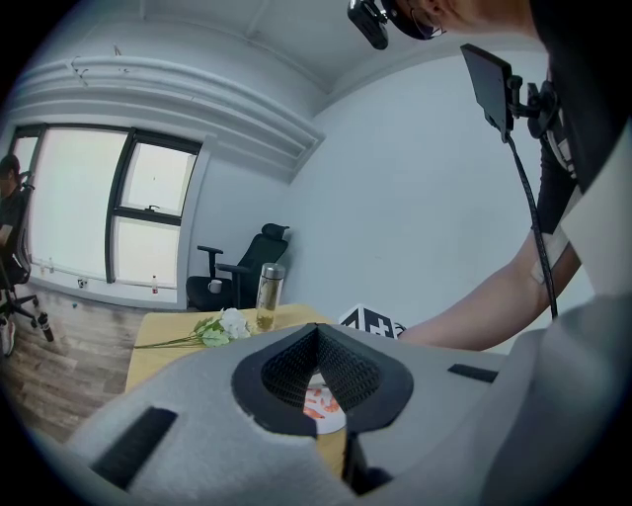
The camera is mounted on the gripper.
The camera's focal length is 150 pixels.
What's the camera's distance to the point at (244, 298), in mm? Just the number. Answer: 1282
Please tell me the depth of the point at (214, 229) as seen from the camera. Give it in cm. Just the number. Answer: 134.3
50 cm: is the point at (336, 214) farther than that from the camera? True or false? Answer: True.
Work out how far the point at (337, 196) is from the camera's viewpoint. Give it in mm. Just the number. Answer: 1079
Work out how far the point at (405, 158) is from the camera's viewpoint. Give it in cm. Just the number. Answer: 69.5
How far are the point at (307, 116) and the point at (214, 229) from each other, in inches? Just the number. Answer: 68.7
